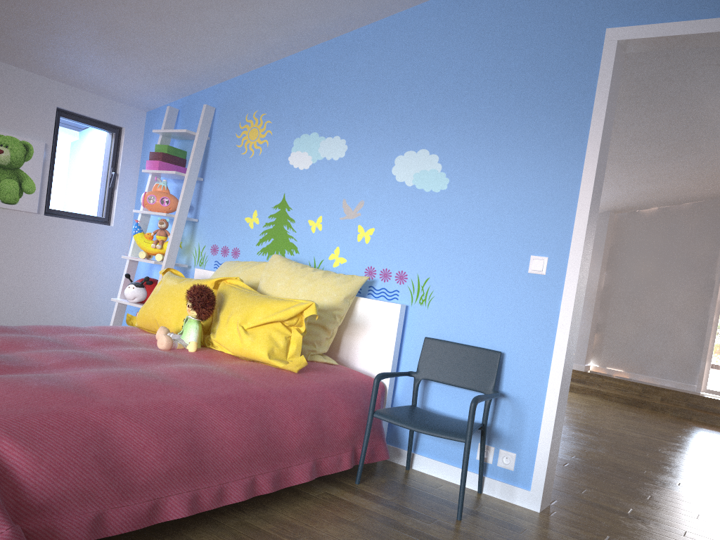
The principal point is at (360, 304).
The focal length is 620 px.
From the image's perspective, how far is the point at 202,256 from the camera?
4.07 m

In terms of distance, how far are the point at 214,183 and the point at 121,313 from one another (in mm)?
1054

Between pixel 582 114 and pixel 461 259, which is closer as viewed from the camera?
pixel 582 114

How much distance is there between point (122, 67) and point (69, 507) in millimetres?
2947

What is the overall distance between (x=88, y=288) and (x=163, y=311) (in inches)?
56.0

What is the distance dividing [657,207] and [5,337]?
824cm

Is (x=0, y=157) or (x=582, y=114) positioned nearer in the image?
(x=582, y=114)

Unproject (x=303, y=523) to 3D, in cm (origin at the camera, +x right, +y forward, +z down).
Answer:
(-21, 228, 80)

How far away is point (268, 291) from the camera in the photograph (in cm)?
320

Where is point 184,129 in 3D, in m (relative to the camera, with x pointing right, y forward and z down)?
(-1.10, 3.92, -1.10)

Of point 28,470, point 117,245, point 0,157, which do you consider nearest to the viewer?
point 28,470

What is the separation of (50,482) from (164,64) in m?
2.87

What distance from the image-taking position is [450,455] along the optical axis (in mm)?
3024

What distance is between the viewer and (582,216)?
8.87 ft

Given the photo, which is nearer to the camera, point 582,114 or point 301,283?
point 582,114

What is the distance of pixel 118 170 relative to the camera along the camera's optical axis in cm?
436

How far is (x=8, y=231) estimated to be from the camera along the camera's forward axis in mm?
3800

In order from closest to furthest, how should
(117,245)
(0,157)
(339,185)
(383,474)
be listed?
1. (383,474)
2. (339,185)
3. (0,157)
4. (117,245)

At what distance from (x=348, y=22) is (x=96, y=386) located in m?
2.38

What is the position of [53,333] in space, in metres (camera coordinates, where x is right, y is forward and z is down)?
(-1.40, 2.84, 0.13)

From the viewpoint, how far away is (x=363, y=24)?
339cm

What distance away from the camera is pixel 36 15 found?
10.4 feet

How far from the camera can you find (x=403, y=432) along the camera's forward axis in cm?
318
